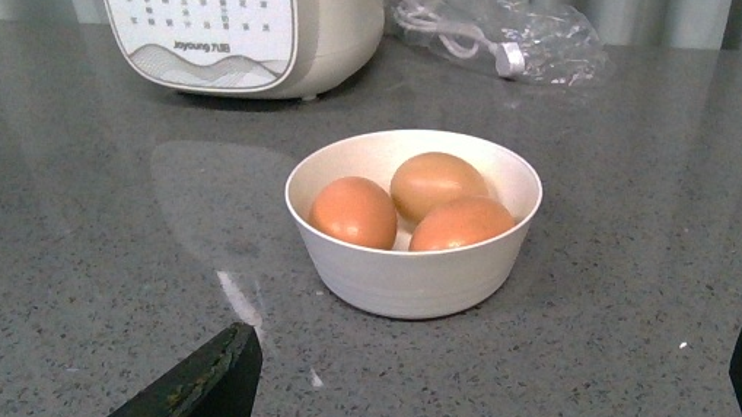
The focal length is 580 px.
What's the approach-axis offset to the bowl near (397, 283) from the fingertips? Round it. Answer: 11 cm
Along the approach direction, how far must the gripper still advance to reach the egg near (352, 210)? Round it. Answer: 15 cm
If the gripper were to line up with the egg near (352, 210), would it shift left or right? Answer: left
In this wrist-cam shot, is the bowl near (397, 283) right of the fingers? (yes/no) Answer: no
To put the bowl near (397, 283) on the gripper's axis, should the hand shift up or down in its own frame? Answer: down
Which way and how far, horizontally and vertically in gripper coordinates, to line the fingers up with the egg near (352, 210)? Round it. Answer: left: 5 cm, down: 6 cm
